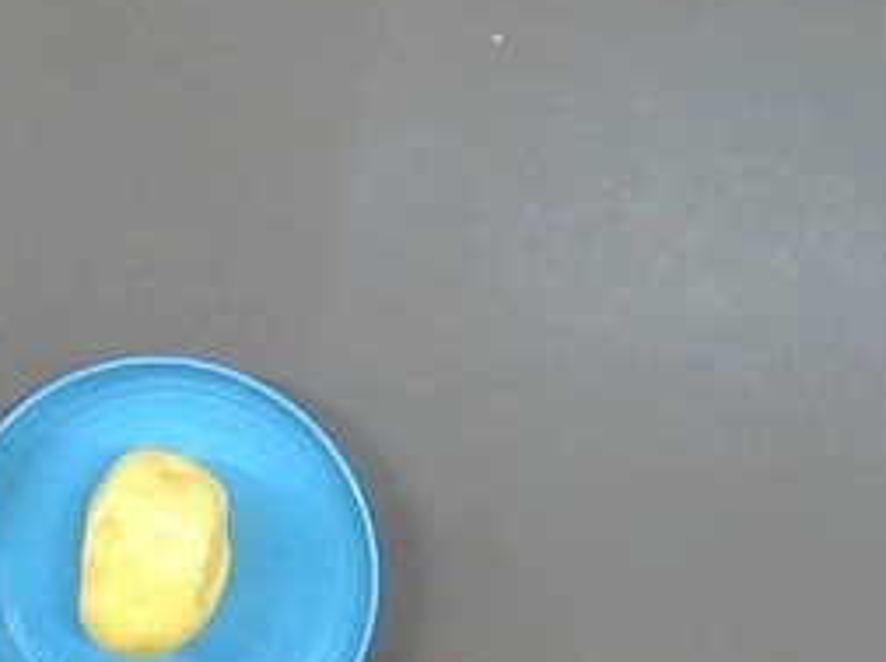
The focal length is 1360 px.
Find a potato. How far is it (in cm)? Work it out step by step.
Pixel: (152, 551)
Opposite edges: (154, 450), (154, 656)
Size in the image = 656 - 450 = 206 px
Physical size: about 9.0 cm
Distance from the camera = focal length * physical size / size in the image = 1360 * 9.0 / 206 = 59.4 cm
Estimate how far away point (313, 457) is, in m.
0.615
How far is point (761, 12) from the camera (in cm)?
59.4
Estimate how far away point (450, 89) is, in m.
0.604
